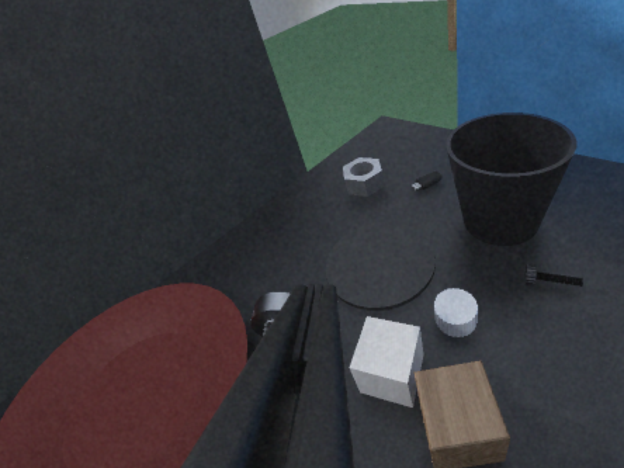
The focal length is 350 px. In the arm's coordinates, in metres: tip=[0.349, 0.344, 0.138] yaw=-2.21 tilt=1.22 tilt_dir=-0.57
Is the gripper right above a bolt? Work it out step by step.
Bolt: pixel (547, 277)
Spot straight below the gripper: (383, 448)
Offset right in the image ~ 0.119 m
Offset up in the image ~ 0.091 m
Image right, in the arm's axes = (cos(yaw), sin(yaw)) = (cos(-2.21), sin(-2.21)) = (-0.597, -0.803)
Image up, in the arm's axes = (-sin(yaw), cos(yaw)) = (0.803, -0.597)
Move = offset right * image right + offset up * image up = 0.119 * (-0.597, -0.803) + 0.091 * (0.803, -0.597) = (0.002, -0.150) m
Goal = tip + move = (0.349, 0.344) + (0.002, -0.150) = (0.351, 0.194) m
Distance to move = sqrt(0.002**2 + (-0.150)**2) = 0.150 m
Lined up (within 0.02 m)? 0.150 >= 0.02, so no
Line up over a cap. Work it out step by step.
Cap: pixel (456, 312)
Spot straight below the gripper: (383, 448)
Offset right in the image ~ 0.054 m
Offset up in the image ~ 0.068 m
Image right, in the arm's axes = (cos(yaw), sin(yaw)) = (cos(-2.21), sin(-2.21)) = (-0.597, -0.803)
Image up, in the arm's axes = (-sin(yaw), cos(yaw)) = (0.803, -0.597)
Move = offset right * image right + offset up * image up = 0.054 * (-0.597, -0.803) + 0.068 * (0.803, -0.597) = (0.022, -0.084) m
Goal = tip + move = (0.349, 0.344) + (0.022, -0.084) = (0.371, 0.260) m
Distance to move = sqrt(0.022**2 + (-0.084)**2) = 0.087 m
Lined up before moving (within 0.02 m)? 0.087 >= 0.02, so no
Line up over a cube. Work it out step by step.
Cube: pixel (388, 360)
Spot straight below the gripper: (383, 448)
Offset right in the image ~ 0.010 m
Offset up in the image ~ 0.032 m
Image right, in the arm's axes = (cos(yaw), sin(yaw)) = (cos(-2.21), sin(-2.21)) = (-0.597, -0.803)
Image up, in the arm's axes = (-sin(yaw), cos(yaw)) = (0.803, -0.597)
Move = offset right * image right + offset up * image up = 0.010 * (-0.597, -0.803) + 0.032 * (0.803, -0.597) = (0.020, -0.027) m
Goal = tip + move = (0.349, 0.344) + (0.020, -0.027) = (0.369, 0.317) m
Distance to move = sqrt(0.020**2 + (-0.027)**2) = 0.034 m
Lined up before moving (within 0.02 m)? 0.034 >= 0.02, so no
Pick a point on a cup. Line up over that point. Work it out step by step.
Cup: pixel (508, 196)
Spot straight below the gripper: (383, 448)
Offset right in the image ~ 0.100 m
Offset up in the image ~ 0.122 m
Image right, in the arm's axes = (cos(yaw), sin(yaw)) = (cos(-2.21), sin(-2.21)) = (-0.597, -0.803)
Image up, in the arm's axes = (-sin(yaw), cos(yaw)) = (0.803, -0.597)
Move = offset right * image right + offset up * image up = 0.100 * (-0.597, -0.803) + 0.122 * (0.803, -0.597) = (0.038, -0.153) m
Goal = tip + move = (0.349, 0.344) + (0.038, -0.153) = (0.387, 0.191) m
Distance to move = sqrt(0.038**2 + (-0.153)**2) = 0.158 m
Lined up before moving (within 0.02 m)? 0.158 >= 0.02, so no
